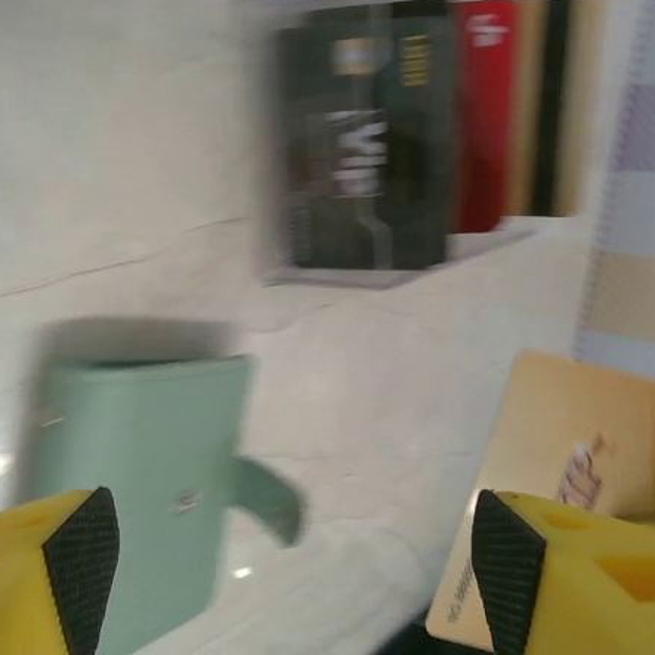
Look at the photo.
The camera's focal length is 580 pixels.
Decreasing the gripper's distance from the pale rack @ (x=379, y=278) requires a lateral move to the right.
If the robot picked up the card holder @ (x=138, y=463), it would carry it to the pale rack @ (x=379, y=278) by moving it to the right in the frame.
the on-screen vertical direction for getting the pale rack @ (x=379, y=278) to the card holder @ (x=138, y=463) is down
